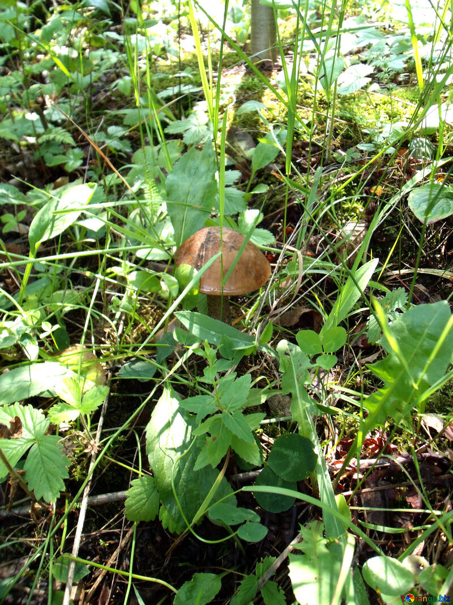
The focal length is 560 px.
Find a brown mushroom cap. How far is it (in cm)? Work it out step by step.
Pixel: (231, 245)
Edge pixels: (183, 244), (268, 279)
Size in pixels = √((268 − 183)² + (279 − 244)²) = 92 px
Actual size ≈ 7.2 cm
Distance = focal length × actual size / size in pixels = 560 × 7.2 / 92 = 43.8 cm
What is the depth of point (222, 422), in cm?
34.1
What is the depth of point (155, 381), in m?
0.460
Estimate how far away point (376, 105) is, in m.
0.583
